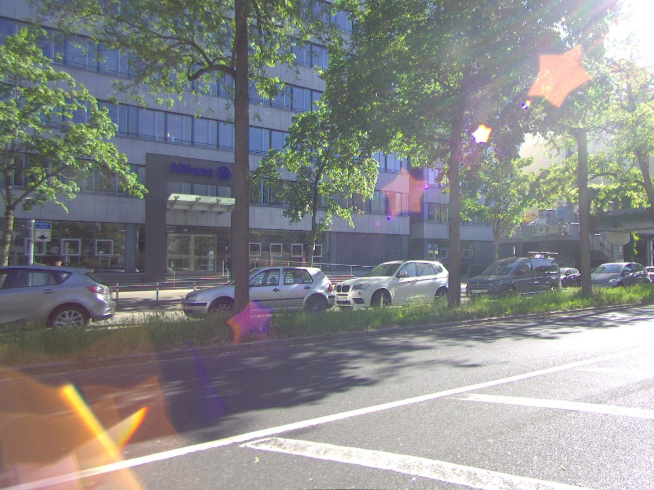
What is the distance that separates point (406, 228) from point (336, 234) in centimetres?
733

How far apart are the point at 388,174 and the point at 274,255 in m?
12.7

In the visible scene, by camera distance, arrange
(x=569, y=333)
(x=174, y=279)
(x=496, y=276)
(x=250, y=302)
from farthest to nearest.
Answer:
(x=174, y=279)
(x=496, y=276)
(x=250, y=302)
(x=569, y=333)

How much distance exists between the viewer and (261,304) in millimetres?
10494

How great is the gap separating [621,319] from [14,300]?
13711 millimetres

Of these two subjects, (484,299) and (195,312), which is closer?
(195,312)

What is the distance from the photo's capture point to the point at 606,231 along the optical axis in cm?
3733

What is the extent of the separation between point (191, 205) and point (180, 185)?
12.8ft

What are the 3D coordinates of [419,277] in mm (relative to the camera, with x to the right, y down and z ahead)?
(3118, 1031, 13344)

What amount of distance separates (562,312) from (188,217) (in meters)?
24.1

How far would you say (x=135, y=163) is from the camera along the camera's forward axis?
90.0ft

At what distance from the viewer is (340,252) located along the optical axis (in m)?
34.3

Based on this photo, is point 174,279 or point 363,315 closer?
point 363,315

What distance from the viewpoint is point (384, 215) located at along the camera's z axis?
119ft

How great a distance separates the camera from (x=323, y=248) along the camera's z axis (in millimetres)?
34297

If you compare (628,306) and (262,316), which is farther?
(628,306)

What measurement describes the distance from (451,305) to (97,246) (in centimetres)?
2599

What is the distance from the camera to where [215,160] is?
26.3 meters

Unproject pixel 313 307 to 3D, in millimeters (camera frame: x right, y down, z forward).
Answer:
(-360, 1605, 10720)

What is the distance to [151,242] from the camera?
24.5 meters

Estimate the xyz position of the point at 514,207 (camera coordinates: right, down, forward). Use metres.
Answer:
(13.91, -2.70, 29.12)

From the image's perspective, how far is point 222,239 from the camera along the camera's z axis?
30.4m

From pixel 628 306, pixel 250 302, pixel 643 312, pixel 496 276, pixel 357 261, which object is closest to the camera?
pixel 250 302
